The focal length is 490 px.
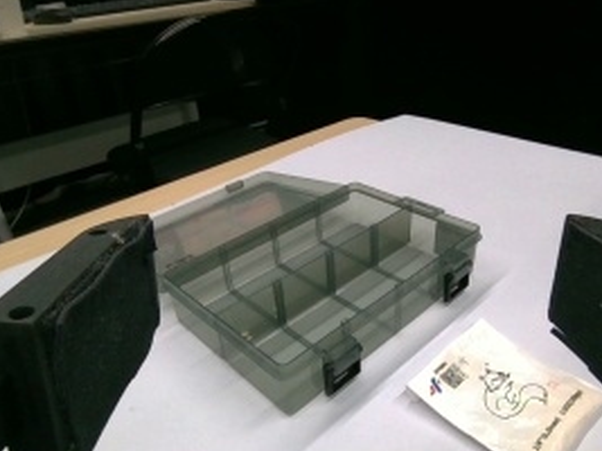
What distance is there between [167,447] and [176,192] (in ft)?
1.265

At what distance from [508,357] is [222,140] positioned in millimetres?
1149

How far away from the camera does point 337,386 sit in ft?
0.920

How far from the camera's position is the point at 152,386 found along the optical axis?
305 millimetres

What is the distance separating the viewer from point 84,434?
0.226 feet

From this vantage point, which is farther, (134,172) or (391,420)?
(134,172)

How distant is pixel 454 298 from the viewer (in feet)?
1.157

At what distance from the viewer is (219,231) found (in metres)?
0.460

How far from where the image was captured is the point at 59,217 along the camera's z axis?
6.263 feet

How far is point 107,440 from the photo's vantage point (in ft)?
0.895

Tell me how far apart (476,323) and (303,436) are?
5.35 inches

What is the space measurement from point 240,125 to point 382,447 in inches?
51.26

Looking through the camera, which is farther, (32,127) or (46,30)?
(32,127)

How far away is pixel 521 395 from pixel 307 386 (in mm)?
121

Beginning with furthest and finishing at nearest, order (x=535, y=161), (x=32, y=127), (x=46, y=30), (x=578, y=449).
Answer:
1. (x=32, y=127)
2. (x=46, y=30)
3. (x=535, y=161)
4. (x=578, y=449)

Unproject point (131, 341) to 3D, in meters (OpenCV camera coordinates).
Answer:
(-0.029, 0.020, 0.086)

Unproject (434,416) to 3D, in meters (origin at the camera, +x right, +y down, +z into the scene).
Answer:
(0.074, 0.106, 0.266)

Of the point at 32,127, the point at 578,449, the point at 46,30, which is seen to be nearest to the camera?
the point at 578,449

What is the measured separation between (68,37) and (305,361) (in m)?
1.135

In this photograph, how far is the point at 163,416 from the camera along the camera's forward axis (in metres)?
0.283

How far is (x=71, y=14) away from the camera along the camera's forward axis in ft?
4.365

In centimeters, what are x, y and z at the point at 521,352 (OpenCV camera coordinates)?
(13.8, 7.9, 29.5)

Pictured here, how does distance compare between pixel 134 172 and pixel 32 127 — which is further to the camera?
pixel 32 127
